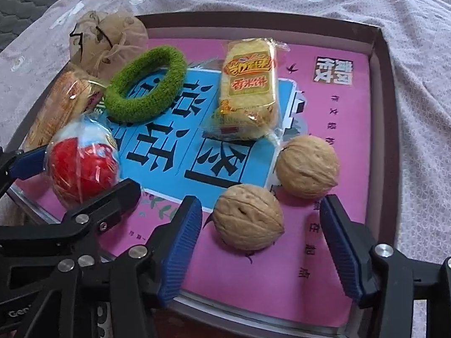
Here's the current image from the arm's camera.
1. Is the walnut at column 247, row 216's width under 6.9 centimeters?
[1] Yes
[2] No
1
